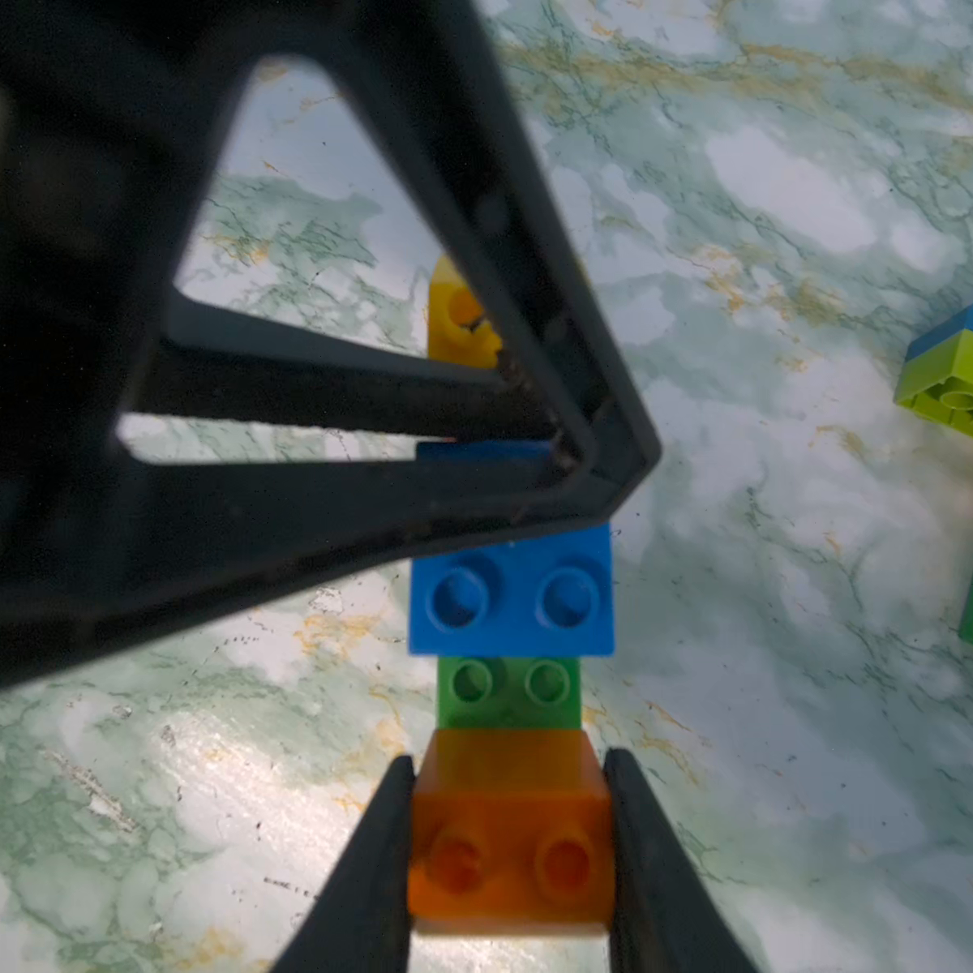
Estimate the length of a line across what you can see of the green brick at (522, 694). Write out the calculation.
Actual size ≈ 2.6 cm
Edges: (438, 694), (580, 694)
Apparent size = 580 - 438 = 142 px
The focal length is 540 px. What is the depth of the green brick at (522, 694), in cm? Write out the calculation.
Distance from the camera = focal length × actual size / apparent size = 540 × 2.6 / 142 = 9.9 cm
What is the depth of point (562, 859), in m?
0.080
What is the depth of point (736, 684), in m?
0.207
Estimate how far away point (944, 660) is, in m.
0.210
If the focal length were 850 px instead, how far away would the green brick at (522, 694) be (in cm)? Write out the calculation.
Distance from the camera = focal length × actual size / apparent size = 850 × 2.6 / 142 = 15.6 cm
